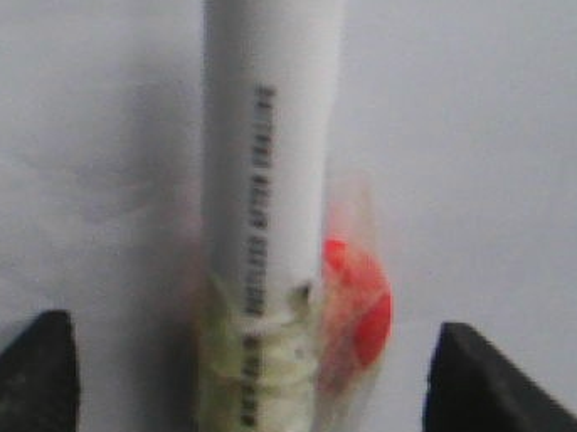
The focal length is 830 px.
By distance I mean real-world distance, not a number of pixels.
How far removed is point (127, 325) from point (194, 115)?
0.116 feet

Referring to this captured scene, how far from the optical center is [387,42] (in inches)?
4.59

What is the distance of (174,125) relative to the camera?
113mm

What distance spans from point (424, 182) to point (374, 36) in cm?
2.7

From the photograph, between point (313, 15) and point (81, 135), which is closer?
point (313, 15)

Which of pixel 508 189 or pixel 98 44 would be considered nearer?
pixel 98 44

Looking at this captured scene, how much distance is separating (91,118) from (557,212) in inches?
3.13

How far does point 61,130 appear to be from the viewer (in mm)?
109

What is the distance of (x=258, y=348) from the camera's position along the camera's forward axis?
0.108m

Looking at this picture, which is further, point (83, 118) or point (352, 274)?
point (352, 274)

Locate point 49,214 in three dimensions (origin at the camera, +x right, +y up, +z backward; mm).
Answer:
(-33, 0, -114)

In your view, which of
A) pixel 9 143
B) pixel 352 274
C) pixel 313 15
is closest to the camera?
pixel 313 15

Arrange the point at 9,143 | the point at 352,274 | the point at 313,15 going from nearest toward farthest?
the point at 313,15
the point at 9,143
the point at 352,274

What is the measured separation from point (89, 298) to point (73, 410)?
1.9 cm

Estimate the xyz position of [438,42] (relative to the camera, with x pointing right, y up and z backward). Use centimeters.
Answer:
(2.2, 2.5, -11.9)

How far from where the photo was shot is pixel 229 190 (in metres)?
0.099

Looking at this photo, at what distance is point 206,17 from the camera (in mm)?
89

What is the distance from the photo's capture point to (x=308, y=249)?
0.105 meters

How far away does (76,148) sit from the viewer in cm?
11.1

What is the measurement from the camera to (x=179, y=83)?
111 millimetres

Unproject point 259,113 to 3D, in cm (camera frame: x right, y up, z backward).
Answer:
(-0.3, 1.2, -9.3)

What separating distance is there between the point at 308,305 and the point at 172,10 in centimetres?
4.2
